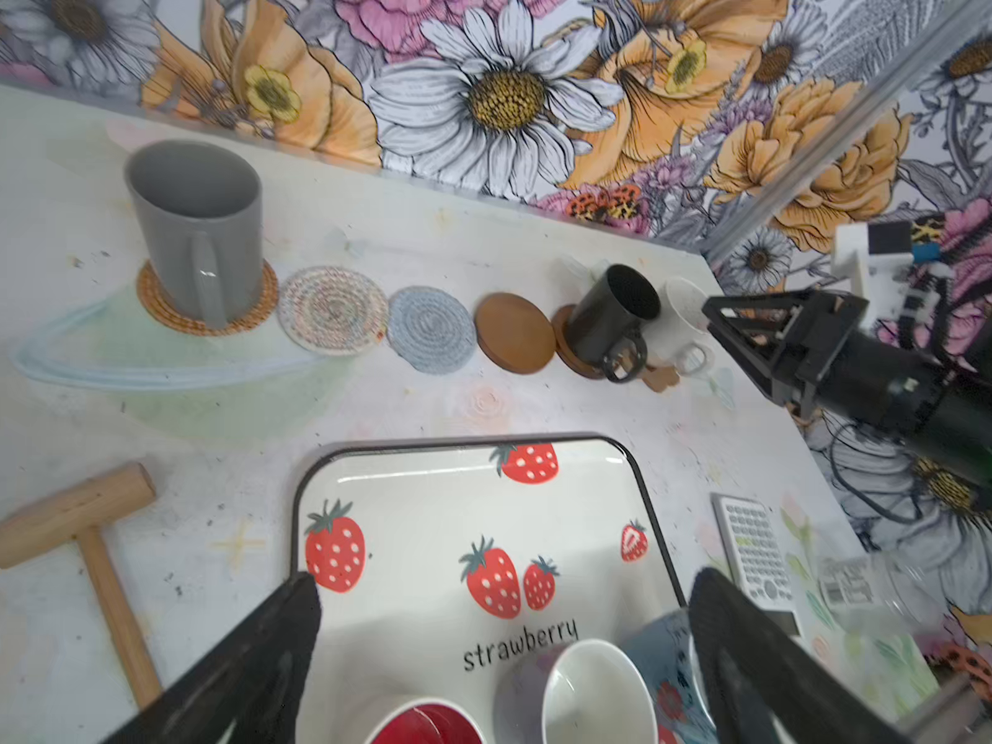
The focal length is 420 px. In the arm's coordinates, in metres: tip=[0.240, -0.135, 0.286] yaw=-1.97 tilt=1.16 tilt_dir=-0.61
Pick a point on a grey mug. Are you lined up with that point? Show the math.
Grey mug: pixel (194, 187)
Where the gripper would land if lowered vertically: (339, 667)
Error right in the image ≈ -0.187 m
Error up in the image ≈ 0.291 m
Image right, in the arm's axes = (cos(yaw), sin(yaw)) = (cos(-1.97), sin(-1.97)) = (-0.389, -0.921)
Image up, in the arm's axes = (-sin(yaw), cos(yaw)) = (0.921, -0.389)
Move = error right * image right + error up * image up = -0.187 * (-0.389, -0.921) + 0.291 * (0.921, -0.389) = (0.341, 0.059) m
Goal = tip + move = (0.240, -0.135) + (0.341, 0.059) = (0.581, -0.076) m
Length of the move = sqrt(0.341^2 + 0.059^2) = 0.346 m
Lined up (within 0.02 m)? 0.346 >= 0.02, so no
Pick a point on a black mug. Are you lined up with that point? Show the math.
Black mug: pixel (615, 305)
Where the gripper would land if lowered vertically: (339, 667)
Error right in the image ≈ 0.215 m
Error up in the image ≈ 0.310 m
Image right, in the arm's axes = (cos(yaw), sin(yaw)) = (cos(-1.97), sin(-1.97)) = (-0.389, -0.921)
Image up, in the arm's axes = (-sin(yaw), cos(yaw)) = (0.921, -0.389)
Move = error right * image right + error up * image up = 0.215 * (-0.389, -0.921) + 0.310 * (0.921, -0.389) = (0.202, -0.319) m
Goal = tip + move = (0.240, -0.135) + (0.202, -0.319) = (0.442, -0.454) m
Length of the move = sqrt(0.202^2 + (-0.319)^2) = 0.378 m
Lined up (within 0.02 m)? 0.378 >= 0.02, so no
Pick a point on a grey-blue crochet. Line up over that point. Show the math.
Grey-blue crochet: pixel (429, 329)
Where the gripper would land if lowered vertically: (339, 667)
Error right in the image ≈ 0.031 m
Error up in the image ≈ 0.292 m
Image right, in the arm's axes = (cos(yaw), sin(yaw)) = (cos(-1.97), sin(-1.97)) = (-0.389, -0.921)
Image up, in the arm's axes = (-sin(yaw), cos(yaw)) = (0.921, -0.389)
Move = error right * image right + error up * image up = 0.031 * (-0.389, -0.921) + 0.292 * (0.921, -0.389) = (0.257, -0.142) m
Goal = tip + move = (0.240, -0.135) + (0.257, -0.142) = (0.497, -0.277) m
Length of the move = sqrt(0.257^2 + (-0.142)^2) = 0.294 m
Lined up already (within 0.02 m)? 0.294 >= 0.02, so no
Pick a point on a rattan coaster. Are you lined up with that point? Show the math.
Rattan coaster: pixel (152, 298)
Where the gripper would land if lowered vertically: (339, 667)
Error right in the image ≈ -0.208 m
Error up in the image ≈ 0.243 m
Image right, in the arm's axes = (cos(yaw), sin(yaw)) = (cos(-1.97), sin(-1.97)) = (-0.389, -0.921)
Image up, in the arm's axes = (-sin(yaw), cos(yaw)) = (0.921, -0.389)
Move = error right * image right + error up * image up = -0.208 * (-0.389, -0.921) + 0.243 * (0.921, -0.389) = (0.305, 0.097) m
Goal = tip + move = (0.240, -0.135) + (0.305, 0.097) = (0.545, -0.038) m
Length of the move = sqrt(0.305^2 + 0.097^2) = 0.320 m
Lined up (within 0.02 m)? 0.320 >= 0.02, so no
